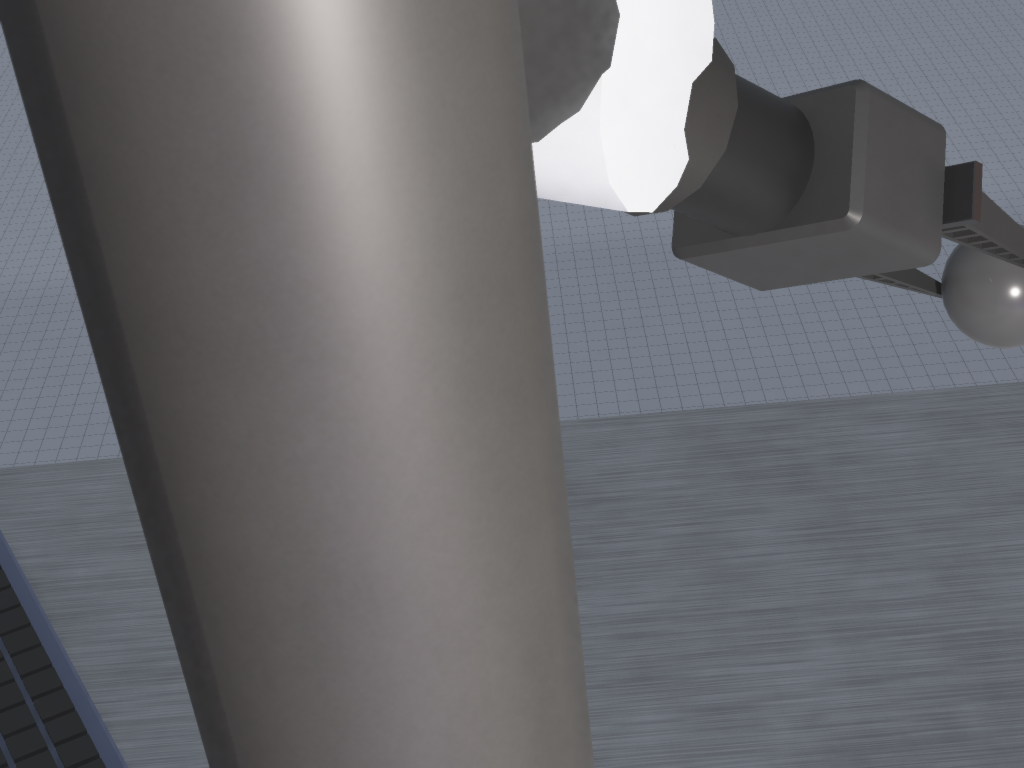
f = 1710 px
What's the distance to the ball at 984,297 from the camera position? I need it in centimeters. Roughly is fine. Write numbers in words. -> Seventy-five centimetres.
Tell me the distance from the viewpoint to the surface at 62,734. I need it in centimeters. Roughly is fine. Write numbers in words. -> Eighty centimetres.
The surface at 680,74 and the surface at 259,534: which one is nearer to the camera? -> The surface at 259,534.
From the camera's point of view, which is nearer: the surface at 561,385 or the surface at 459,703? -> The surface at 459,703.
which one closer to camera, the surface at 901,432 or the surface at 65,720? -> The surface at 65,720.
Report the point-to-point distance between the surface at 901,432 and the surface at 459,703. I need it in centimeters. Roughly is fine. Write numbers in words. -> Seventy-six centimetres.
